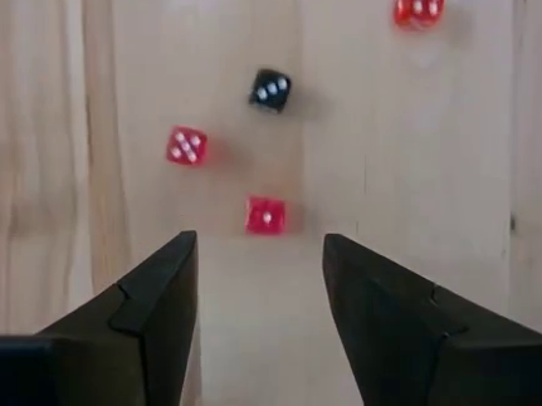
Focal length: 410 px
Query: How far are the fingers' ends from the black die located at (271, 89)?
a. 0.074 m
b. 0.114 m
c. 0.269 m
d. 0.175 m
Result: a. 0.074 m
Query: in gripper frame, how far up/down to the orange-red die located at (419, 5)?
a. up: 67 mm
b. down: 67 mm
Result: a. up: 67 mm
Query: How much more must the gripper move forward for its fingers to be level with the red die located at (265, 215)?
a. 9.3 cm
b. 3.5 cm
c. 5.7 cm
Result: c. 5.7 cm
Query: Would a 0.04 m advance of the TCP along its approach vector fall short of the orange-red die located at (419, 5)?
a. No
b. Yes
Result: b. Yes
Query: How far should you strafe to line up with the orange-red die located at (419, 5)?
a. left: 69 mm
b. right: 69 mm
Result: b. right: 69 mm
